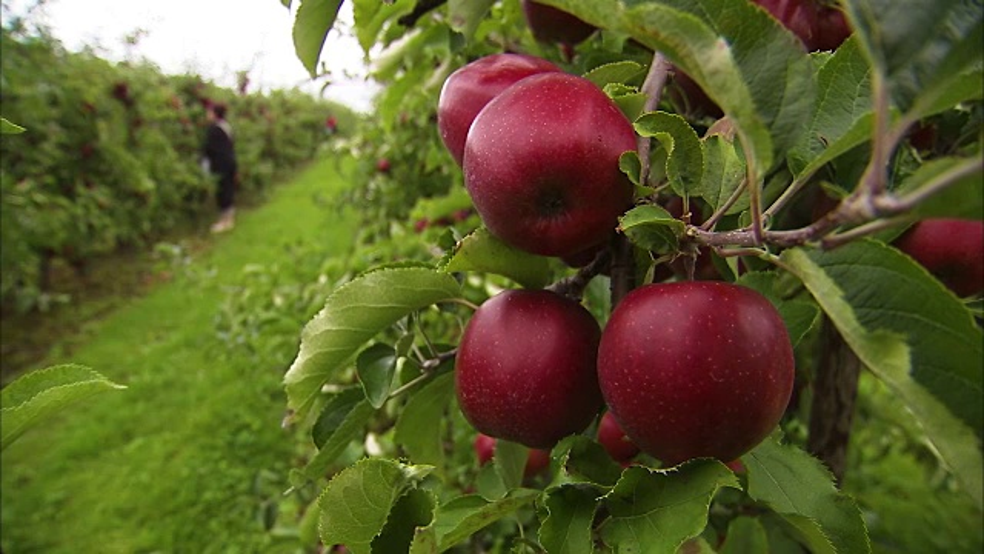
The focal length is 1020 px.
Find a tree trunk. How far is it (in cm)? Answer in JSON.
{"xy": [834, 400], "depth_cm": 82.0}
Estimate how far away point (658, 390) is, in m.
0.404
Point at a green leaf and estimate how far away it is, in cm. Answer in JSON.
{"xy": [359, 323], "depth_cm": 48.9}
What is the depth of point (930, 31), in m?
0.303
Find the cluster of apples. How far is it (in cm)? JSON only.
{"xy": [552, 337], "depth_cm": 45.8}
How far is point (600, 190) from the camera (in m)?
0.432
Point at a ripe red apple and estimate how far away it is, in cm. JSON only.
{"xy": [695, 370], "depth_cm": 40.0}
